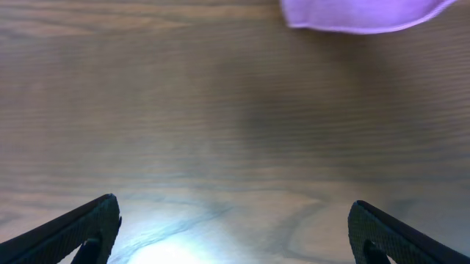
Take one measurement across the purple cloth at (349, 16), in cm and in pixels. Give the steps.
Physical span ≈ 13.3 cm
Opposite edges: (286, 16), (434, 16)
Span in the image = 434 - 286 = 148 px
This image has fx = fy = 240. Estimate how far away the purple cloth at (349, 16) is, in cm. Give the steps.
Depth = focal length × physical span / span in the image = 240 × 13.3 / 148 = 21.6 cm
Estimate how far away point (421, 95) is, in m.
0.22
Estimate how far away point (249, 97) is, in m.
0.23
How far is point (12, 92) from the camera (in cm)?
23.8
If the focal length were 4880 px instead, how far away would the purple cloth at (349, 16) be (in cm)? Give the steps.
Depth = focal length × physical span / span in the image = 4880 × 13.3 / 148 = 438.5 cm
